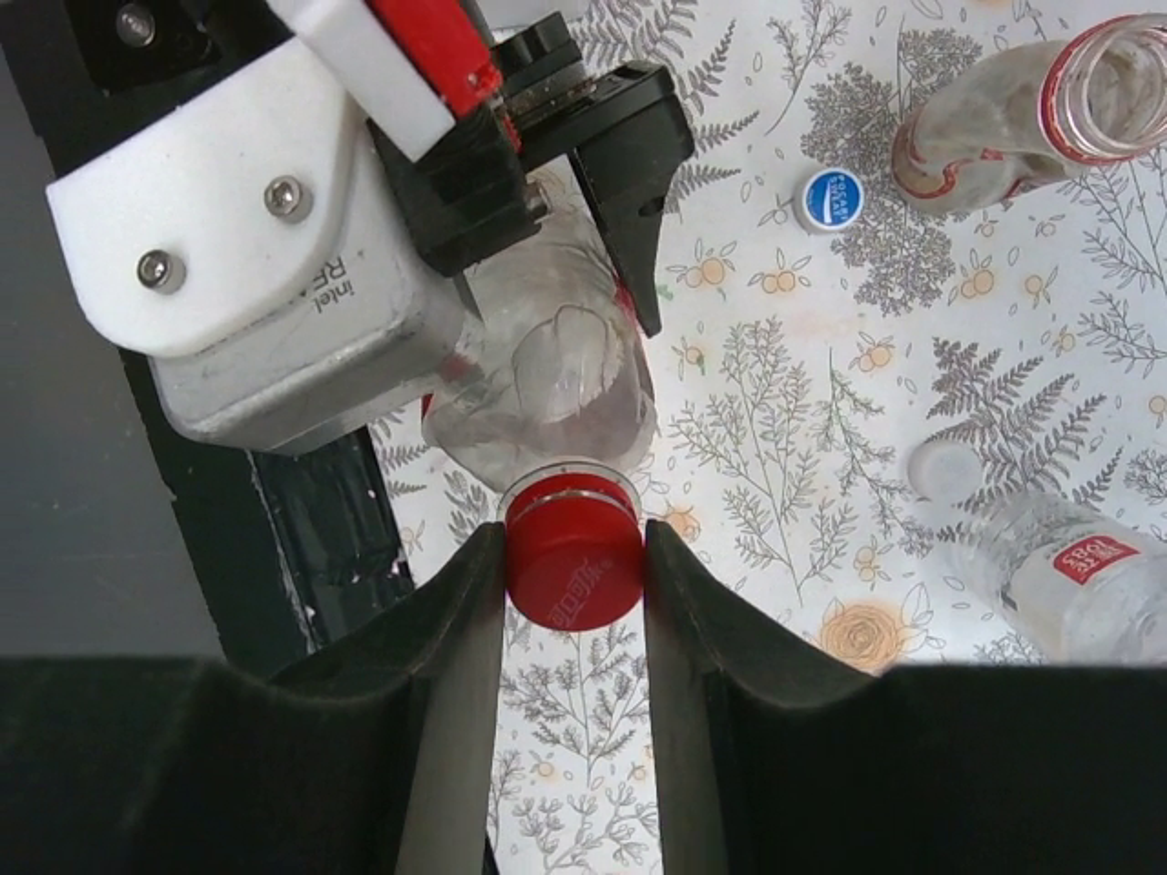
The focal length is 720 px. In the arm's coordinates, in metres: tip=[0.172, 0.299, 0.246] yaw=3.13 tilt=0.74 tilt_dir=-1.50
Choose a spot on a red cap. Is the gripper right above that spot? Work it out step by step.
Red cap: at (573, 529)
Where the gripper would land: (577, 537)
Error right in the picture ≈ 0.000 m
Error up in the picture ≈ 0.003 m
Picture right, in the arm's axes = (cos(yaw), sin(yaw)) = (cos(3.13), sin(3.13)) = (-1.000, 0.012)
Picture up, in the arm's axes = (-sin(yaw), cos(yaw)) = (-0.012, -1.000)
Move = error right * picture right + error up * picture up = 0.000 * (-1.000, 0.012) + 0.003 * (-0.012, -1.000) = (0.000, -0.003) m
Target = tip + move = (0.172, 0.299) + (0.000, -0.003) = (0.172, 0.296) m
Length of the move = sqrt(0.000^2 + (-0.003)^2) = 0.003 m
Lined up (within 0.02 m)? 0.003 < 0.02, so yes
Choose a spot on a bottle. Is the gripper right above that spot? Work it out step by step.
Bottle: at (1040, 113)
Where the gripper would land: (577, 537)
Error right in the picture ≈ 0.137 m
Error up in the picture ≈ 0.111 m
Picture right, in the arm's axes = (cos(yaw), sin(yaw)) = (cos(3.13), sin(3.13)) = (-1.000, 0.012)
Picture up, in the arm's axes = (-sin(yaw), cos(yaw)) = (-0.012, -1.000)
Move = error right * picture right + error up * picture up = 0.137 * (-1.000, 0.012) + 0.111 * (-0.012, -1.000) = (-0.138, -0.109) m
Target = tip + move = (0.172, 0.299) + (-0.138, -0.109) = (0.034, 0.190) m
Length of the move = sqrt((-0.138)^2 + (-0.109)^2) = 0.176 m
Lined up (within 0.02 m)? 0.176 >= 0.02, so no
